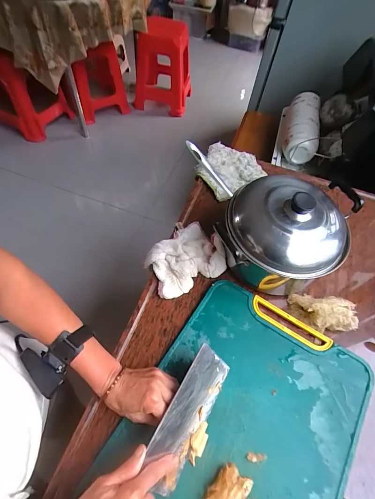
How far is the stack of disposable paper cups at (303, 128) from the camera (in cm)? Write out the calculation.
Opposite edges: (305, 91), (298, 165)
True size ~ 28.4 cm
Apparent size = sqrt((305 - 298)**2 + (165 - 91)**2) = 74 px
Focal length ~ 280 px
Distance from the camera = focal length * true size / apparent size = 280 * 28.4 / 74 = 107.5 cm
